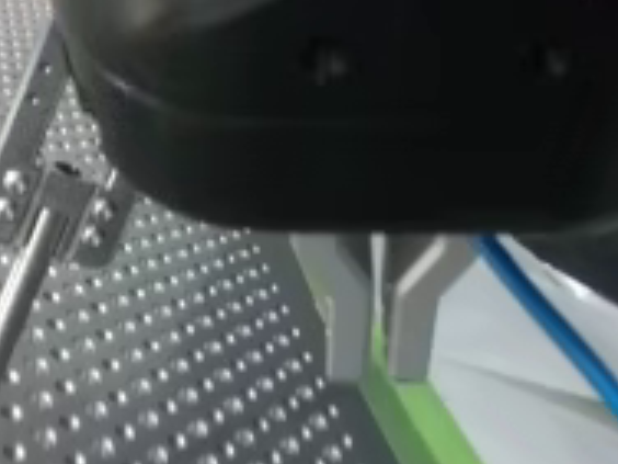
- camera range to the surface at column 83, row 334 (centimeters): 39.1
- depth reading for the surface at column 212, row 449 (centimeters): 36.2
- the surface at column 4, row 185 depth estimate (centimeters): 21.2
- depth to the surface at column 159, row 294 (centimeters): 44.7
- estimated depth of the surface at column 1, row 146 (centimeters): 20.8
